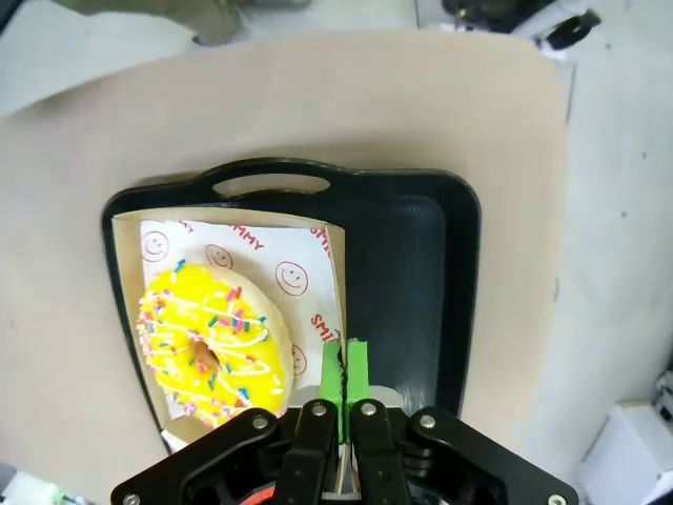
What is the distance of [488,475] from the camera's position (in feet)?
0.241

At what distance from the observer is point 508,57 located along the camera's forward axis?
23.2cm

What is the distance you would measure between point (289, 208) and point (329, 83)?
9.5 cm

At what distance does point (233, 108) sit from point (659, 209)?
1476 millimetres

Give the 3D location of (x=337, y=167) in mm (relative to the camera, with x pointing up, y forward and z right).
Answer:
(60, 238, 0)

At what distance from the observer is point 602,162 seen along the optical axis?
100.2 cm

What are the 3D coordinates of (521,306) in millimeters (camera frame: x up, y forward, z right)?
(-38, 290, 152)

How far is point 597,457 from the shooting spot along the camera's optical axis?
4.440 feet

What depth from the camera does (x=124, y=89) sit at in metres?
0.258

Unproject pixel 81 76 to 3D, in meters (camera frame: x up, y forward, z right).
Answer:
(0.623, 0.969, -0.861)

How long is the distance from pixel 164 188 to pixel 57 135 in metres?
0.150

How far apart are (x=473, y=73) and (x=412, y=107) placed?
54 mm

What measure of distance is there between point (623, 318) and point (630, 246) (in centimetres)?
29.0

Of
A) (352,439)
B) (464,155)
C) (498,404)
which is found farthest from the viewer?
(498,404)

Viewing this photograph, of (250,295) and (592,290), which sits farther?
(592,290)

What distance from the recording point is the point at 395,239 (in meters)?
0.277

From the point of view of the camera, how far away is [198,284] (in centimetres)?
16.3

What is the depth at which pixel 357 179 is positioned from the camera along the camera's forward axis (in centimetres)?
24.6

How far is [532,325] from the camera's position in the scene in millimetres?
295

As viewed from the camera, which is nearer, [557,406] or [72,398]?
[72,398]

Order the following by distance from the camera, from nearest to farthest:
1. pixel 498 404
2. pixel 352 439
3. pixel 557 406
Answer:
pixel 352 439 < pixel 498 404 < pixel 557 406

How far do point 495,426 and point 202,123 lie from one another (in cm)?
38.0

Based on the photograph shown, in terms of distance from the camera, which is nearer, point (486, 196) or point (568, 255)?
point (486, 196)
